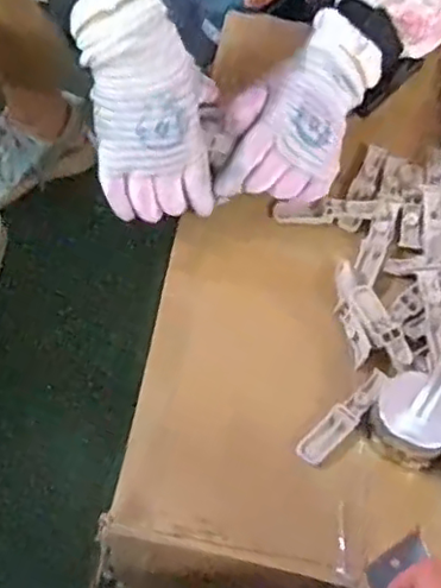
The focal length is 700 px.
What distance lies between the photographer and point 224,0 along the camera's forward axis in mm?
864

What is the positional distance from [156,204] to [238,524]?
28.2cm

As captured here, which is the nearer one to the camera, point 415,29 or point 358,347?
point 358,347

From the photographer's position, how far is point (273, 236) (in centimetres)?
64.6

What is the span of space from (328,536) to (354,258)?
10.24 inches

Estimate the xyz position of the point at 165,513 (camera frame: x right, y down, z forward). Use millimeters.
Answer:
(-39, 158, 483)

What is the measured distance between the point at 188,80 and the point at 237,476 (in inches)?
12.33

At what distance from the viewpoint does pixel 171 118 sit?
0.559 metres

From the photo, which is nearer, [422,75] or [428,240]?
[428,240]

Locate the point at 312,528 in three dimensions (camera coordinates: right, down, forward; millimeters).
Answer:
(66, 170, 494)

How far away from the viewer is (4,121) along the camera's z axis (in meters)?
1.026

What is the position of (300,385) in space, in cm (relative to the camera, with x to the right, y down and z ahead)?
(6.3, 7.4, 56.0)

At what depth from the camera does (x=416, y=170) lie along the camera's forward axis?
715 millimetres

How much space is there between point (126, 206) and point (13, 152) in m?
0.486

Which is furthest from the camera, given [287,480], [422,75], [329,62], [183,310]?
[422,75]

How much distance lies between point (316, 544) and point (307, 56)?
417mm

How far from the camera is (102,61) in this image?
0.551m

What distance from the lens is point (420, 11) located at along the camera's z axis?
63.6 centimetres

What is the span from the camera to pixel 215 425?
1.747 ft

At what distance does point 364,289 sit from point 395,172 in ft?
0.549

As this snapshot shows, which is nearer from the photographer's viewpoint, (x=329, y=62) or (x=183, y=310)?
(x=183, y=310)

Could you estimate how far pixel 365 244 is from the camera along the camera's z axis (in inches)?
25.70

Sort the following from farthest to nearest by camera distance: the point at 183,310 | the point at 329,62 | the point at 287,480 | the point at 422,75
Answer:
the point at 422,75
the point at 329,62
the point at 183,310
the point at 287,480
